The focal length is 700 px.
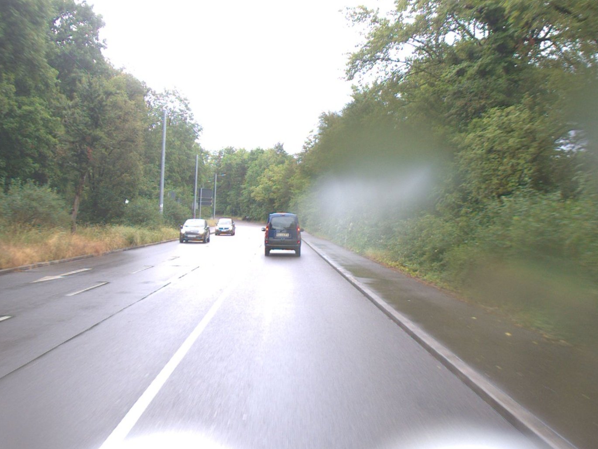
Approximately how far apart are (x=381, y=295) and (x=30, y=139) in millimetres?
29666

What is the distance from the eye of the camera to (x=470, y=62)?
62.6 ft

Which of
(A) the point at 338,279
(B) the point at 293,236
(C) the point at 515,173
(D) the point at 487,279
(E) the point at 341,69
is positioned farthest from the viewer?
(B) the point at 293,236

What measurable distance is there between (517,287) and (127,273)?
11.6 m

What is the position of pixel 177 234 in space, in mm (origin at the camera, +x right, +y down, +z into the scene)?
(-8615, 700, 49976)

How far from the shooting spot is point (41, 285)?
15.7 meters

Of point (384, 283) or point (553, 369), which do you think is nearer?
point (553, 369)

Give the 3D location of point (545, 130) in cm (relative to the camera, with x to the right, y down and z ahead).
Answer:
(511, -186, 1454)

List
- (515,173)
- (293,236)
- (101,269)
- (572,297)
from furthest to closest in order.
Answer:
(293,236) > (101,269) > (515,173) > (572,297)

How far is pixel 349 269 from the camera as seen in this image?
21418mm

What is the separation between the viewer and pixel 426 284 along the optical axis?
17.1 metres

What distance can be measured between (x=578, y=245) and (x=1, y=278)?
1409 cm

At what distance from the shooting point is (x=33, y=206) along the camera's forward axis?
2374 cm

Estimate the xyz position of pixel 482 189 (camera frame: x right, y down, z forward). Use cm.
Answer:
(417, -77, 1594)

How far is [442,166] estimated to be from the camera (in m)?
20.3

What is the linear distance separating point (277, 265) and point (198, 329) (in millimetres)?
14421

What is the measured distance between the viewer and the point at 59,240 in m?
27.6

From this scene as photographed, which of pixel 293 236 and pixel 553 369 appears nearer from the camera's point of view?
pixel 553 369

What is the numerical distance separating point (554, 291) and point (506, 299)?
1.80 m

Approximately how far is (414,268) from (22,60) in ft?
40.1

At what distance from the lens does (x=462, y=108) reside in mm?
20737

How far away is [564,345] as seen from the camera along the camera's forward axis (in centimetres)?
874

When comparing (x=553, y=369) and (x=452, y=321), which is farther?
(x=452, y=321)
